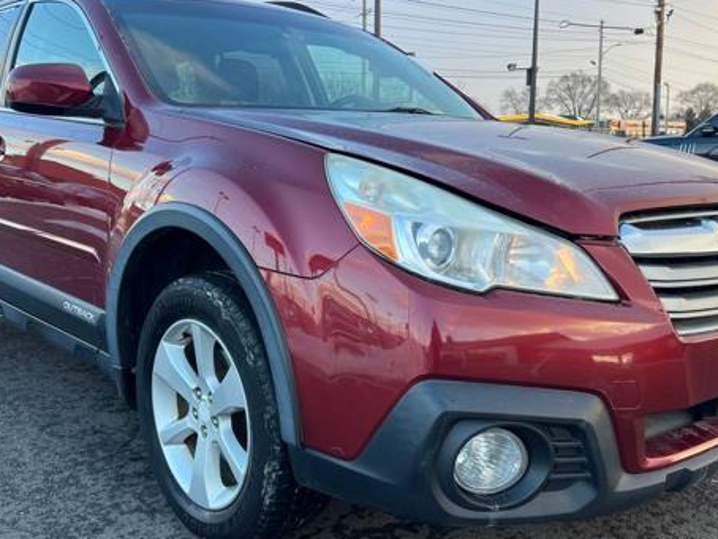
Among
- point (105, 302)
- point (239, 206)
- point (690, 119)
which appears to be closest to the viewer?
point (239, 206)

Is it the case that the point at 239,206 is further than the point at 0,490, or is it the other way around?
the point at 0,490

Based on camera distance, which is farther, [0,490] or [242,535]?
[0,490]

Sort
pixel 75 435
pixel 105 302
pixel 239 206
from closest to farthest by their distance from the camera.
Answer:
1. pixel 239 206
2. pixel 105 302
3. pixel 75 435

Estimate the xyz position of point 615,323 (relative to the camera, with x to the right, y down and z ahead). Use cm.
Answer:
(58, 12, 183)

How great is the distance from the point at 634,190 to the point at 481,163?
39 cm

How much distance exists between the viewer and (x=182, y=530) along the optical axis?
2.48m

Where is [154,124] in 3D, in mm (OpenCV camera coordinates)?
(-648, -460, 2588)

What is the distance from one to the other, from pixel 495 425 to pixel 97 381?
267cm

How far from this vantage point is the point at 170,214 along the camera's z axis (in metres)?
2.36

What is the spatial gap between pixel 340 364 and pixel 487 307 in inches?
14.5

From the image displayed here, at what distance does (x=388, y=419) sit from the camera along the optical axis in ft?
6.00

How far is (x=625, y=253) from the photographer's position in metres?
1.92

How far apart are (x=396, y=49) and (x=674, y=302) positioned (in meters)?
2.51

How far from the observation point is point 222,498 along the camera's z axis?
231 centimetres

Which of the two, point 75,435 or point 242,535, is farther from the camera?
point 75,435

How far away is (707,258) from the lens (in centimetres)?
206

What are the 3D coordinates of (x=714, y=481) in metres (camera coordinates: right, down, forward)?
(1.25, 0.75, 2.87)

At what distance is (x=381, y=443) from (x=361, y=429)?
63mm

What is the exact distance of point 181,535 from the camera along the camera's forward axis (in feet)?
8.05

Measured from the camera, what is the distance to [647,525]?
2.54 metres

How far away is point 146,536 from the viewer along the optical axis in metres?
2.44

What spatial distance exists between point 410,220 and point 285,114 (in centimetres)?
88
